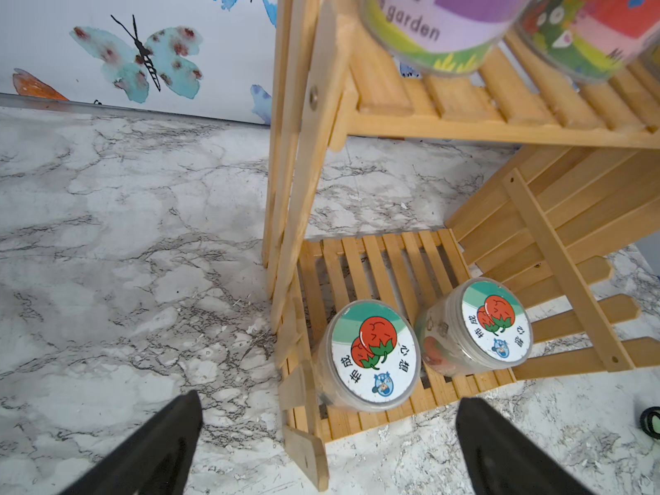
(1) What's the range from the camera to the two-tier bamboo shelf at [463, 124]? Answer in a sentence.
Solution: Along the camera's viewing axis, the two-tier bamboo shelf at [463, 124] is 99 mm out.
(2) What's the 3D distance the spot at [248, 258] to the two-tier bamboo shelf at [463, 124]? Answer in a sentence.
Solution: The 3D distance between the spot at [248, 258] and the two-tier bamboo shelf at [463, 124] comes to 296 mm.
(3) What's the distance to the spot at [155, 394] from the camera position? Answer in a sentence.
Solution: By my estimate, the spot at [155, 394] is 264 mm from the camera.
(4) Compute the depth of the spot at [544, 164] in camera coordinates. Answer in a sentence.
Solution: The distance between the lens and the spot at [544, 164] is 297 mm.
(5) What's the distance from my viewpoint to the spot at [329, 189]? Answer in a sentence.
Solution: The spot at [329, 189] has a depth from the camera of 433 mm.
(6) Tell me if the spot at [211, 389] is beyond 100 mm from the camera.
Solution: Yes
(7) The spot at [615, 164] or the spot at [248, 258], farther from camera? Answer in a sentence.
Solution: Of the spot at [615, 164] and the spot at [248, 258], the camera is farther from the spot at [248, 258].
